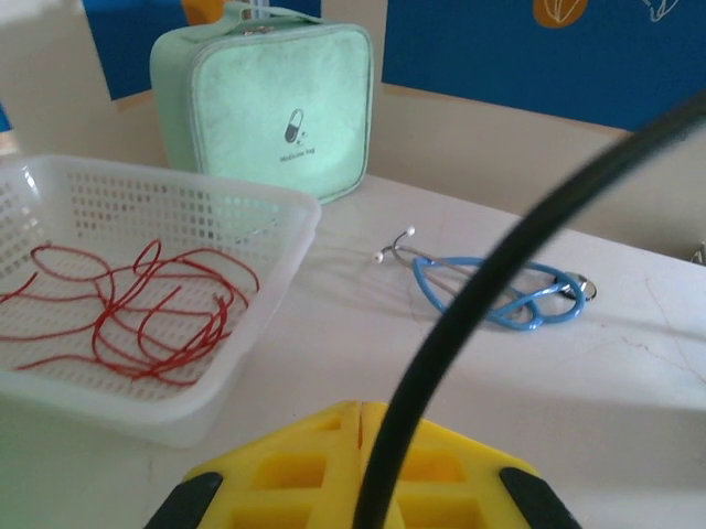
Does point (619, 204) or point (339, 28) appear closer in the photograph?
point (339, 28)

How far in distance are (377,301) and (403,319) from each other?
3.6cm

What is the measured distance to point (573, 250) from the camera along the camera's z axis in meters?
0.551

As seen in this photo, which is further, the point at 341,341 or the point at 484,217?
the point at 484,217

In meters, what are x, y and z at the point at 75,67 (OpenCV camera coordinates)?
(-0.330, -0.233, 0.509)

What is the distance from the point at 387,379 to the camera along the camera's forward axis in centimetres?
38.1

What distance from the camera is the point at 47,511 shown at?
0.284 meters

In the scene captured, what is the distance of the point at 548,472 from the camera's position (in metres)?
0.319

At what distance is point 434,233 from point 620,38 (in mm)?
318

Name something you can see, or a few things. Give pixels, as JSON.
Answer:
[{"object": "black cable", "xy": [484, 276]}]

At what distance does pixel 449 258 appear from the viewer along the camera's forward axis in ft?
1.699

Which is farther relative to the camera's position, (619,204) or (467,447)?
(619,204)

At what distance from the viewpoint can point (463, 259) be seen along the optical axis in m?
0.515

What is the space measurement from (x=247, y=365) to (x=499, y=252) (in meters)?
0.370

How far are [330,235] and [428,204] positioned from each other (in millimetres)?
164

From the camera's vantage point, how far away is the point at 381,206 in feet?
2.029

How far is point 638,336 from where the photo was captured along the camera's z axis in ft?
1.426

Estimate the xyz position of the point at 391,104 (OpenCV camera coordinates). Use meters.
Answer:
(0.059, -0.254, 0.689)
